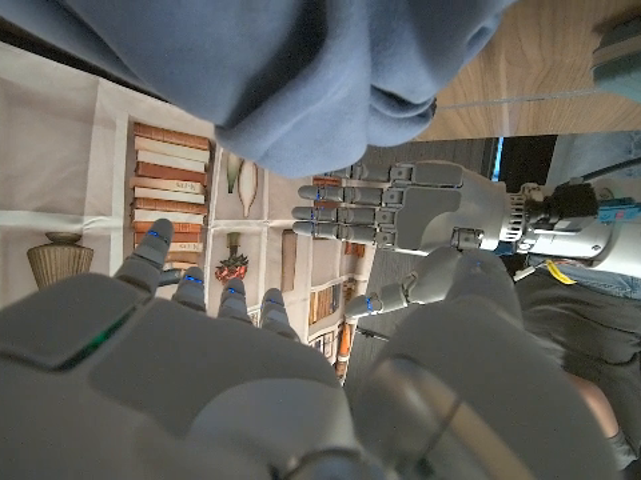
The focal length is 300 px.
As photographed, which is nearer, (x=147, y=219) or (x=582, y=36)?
(x=582, y=36)

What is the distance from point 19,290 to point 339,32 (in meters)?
0.484

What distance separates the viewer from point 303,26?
112mm

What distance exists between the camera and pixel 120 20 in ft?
0.337

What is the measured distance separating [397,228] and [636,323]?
1.022 metres

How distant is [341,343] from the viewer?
1163 millimetres

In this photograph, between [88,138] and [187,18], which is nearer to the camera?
[187,18]

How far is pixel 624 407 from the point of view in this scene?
91.5 centimetres

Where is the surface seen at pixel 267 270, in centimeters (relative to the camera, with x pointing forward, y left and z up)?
(74.4, 13.9, -7.2)

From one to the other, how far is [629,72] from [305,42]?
0.316 m

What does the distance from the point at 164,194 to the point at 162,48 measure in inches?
16.97

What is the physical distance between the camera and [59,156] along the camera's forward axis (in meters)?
0.359

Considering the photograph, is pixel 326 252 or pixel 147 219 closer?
pixel 147 219

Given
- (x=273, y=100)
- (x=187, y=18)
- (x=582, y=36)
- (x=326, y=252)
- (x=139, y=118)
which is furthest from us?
(x=326, y=252)

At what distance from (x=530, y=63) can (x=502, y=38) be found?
0.227 feet

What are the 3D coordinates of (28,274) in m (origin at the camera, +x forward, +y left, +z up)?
(0.351, 0.389, -0.042)

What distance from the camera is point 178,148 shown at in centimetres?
49.2

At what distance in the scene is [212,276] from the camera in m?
0.593

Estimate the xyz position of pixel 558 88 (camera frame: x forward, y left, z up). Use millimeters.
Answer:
(421, -299, 178)

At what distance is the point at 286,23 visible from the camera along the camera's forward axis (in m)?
0.110

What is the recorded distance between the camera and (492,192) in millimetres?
291

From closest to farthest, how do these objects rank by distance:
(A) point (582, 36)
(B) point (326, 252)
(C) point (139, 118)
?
(A) point (582, 36) → (C) point (139, 118) → (B) point (326, 252)

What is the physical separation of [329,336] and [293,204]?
494 mm
